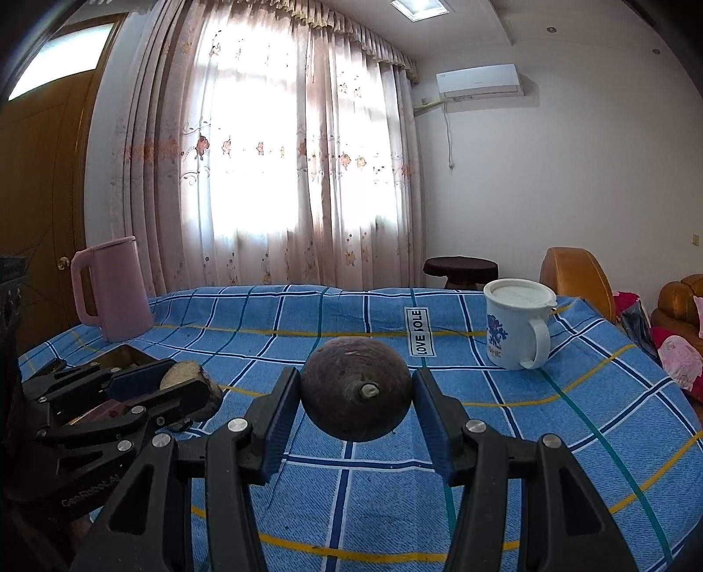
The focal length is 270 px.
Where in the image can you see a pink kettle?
(112,293)

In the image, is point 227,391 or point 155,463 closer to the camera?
point 155,463

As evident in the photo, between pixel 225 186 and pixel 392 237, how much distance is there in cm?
140.0

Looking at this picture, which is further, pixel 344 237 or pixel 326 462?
pixel 344 237

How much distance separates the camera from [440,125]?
2.10m

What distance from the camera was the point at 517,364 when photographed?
29.0 cm

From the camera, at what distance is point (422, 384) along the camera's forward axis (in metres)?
0.10

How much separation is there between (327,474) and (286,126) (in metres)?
1.58

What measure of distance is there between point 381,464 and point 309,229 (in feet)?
4.71

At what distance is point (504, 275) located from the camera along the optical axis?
2127 mm

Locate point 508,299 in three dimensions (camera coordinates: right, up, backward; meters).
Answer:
(0.185, 0.004, -0.288)

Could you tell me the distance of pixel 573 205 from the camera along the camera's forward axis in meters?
1.56

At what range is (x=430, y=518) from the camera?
0.13 m

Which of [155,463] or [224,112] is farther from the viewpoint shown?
[224,112]

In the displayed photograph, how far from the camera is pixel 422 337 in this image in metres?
0.39

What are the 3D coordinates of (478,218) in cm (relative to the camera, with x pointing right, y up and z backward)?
(111.7, 76.6, -217.0)

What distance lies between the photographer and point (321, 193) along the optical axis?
1.53 m

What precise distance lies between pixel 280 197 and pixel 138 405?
1431mm

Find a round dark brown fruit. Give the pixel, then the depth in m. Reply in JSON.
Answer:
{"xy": [357, 394], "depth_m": 0.097}
